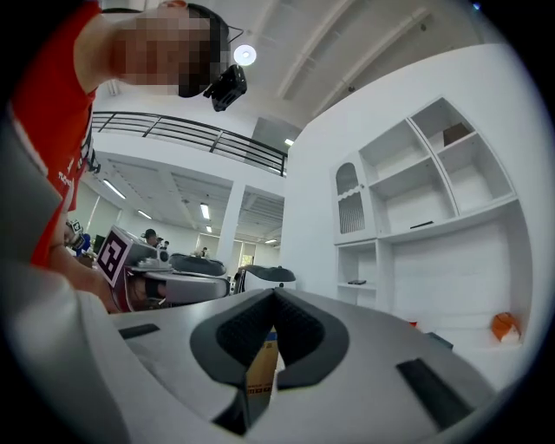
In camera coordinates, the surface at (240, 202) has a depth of 78.7 inches.
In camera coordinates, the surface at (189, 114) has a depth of 87.5 inches.
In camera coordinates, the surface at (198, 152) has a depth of 74.2 inches.
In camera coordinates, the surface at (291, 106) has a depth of 125.2 inches.
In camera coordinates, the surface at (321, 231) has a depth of 52.5 inches.
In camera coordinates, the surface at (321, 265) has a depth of 47.9 inches.
